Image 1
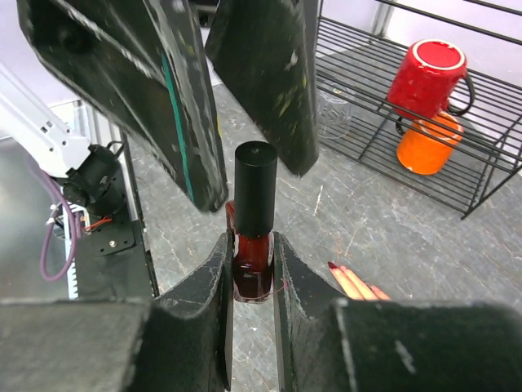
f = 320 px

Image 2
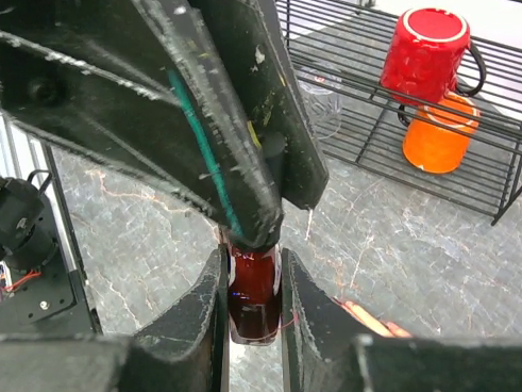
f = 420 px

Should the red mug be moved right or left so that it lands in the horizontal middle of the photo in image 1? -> Left
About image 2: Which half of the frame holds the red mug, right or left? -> Right
